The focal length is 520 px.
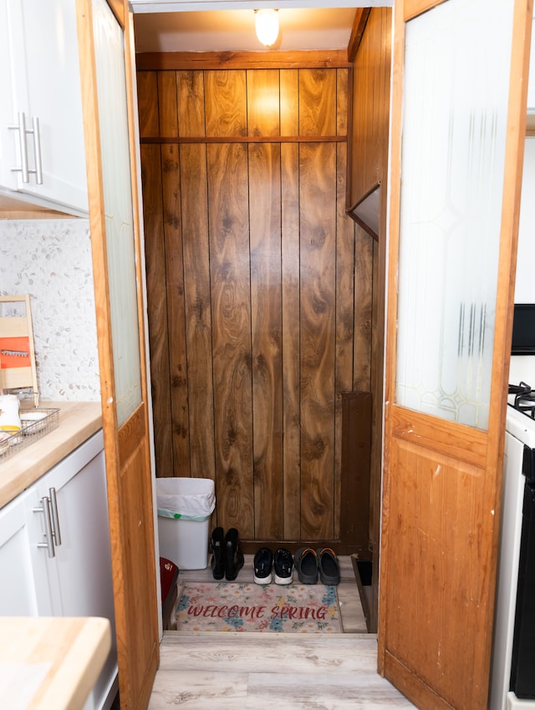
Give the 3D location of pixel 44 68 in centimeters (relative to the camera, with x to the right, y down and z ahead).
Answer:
(-55, -71, 127)

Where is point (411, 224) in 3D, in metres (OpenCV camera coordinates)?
(0.41, -0.37, 1.48)

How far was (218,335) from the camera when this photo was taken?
9.37ft

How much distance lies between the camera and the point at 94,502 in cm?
150

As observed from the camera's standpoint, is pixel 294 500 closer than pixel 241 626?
No

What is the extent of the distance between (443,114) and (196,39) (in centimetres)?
168

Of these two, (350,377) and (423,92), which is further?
(350,377)

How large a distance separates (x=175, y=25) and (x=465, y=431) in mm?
2206

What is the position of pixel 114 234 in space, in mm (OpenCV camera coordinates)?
(-397, -312, 1341)

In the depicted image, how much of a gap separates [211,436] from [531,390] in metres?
1.79

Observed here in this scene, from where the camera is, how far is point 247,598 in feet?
8.47

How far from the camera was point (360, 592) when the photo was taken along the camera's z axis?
8.40ft

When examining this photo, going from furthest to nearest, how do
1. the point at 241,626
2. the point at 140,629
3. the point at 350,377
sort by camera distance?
the point at 350,377, the point at 241,626, the point at 140,629

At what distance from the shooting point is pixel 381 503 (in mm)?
1639

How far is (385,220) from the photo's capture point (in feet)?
5.55

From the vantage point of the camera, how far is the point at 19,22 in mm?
1154

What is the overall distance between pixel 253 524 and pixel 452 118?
2.36 m

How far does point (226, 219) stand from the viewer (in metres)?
2.77

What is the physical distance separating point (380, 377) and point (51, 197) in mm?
1263

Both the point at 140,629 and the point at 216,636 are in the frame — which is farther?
the point at 216,636

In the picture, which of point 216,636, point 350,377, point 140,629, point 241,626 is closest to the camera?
point 140,629

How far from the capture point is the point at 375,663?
1.73 meters

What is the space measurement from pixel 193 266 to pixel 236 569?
5.40ft
